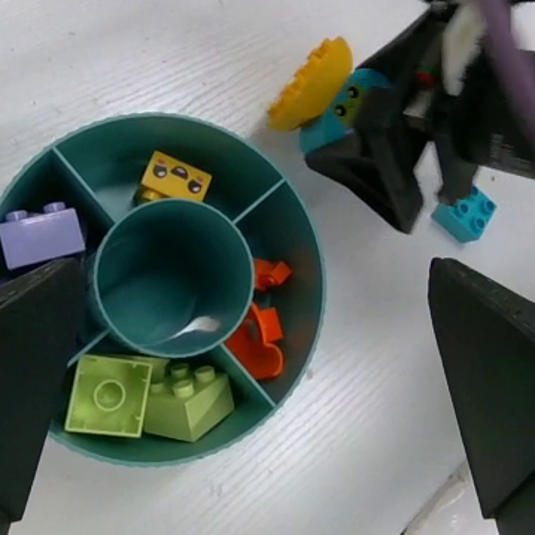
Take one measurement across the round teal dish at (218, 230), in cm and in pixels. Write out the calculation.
Actual span ≈ 14.8 cm
Edges: (77, 132), (239, 437)
Apparent span = sqrt((239 - 77)^2 + (437 - 132)^2) = 345 px
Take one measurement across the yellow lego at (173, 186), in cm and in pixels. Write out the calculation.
Actual span ≈ 3.2 cm
Edges: (143, 174), (202, 199)
Apparent span = sqrt((202 - 143)^2 + (199 - 174)^2) = 64 px
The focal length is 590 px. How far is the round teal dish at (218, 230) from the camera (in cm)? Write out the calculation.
Distance from the camera = focal length * actual span / apparent span = 590 * 14.8 / 345 = 25.3 cm
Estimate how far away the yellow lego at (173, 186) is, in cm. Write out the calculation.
Distance from the camera = focal length * actual span / apparent span = 590 * 3.2 / 64 = 29.5 cm
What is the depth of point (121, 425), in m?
0.25
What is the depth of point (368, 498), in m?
0.36
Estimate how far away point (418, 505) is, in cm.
36.8
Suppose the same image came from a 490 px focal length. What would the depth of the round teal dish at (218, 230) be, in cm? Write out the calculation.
Distance from the camera = focal length * actual span / apparent span = 490 * 14.8 / 345 = 21.0 cm
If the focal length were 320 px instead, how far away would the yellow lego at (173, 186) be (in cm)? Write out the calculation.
Distance from the camera = focal length * actual span / apparent span = 320 * 3.2 / 64 = 16.0 cm
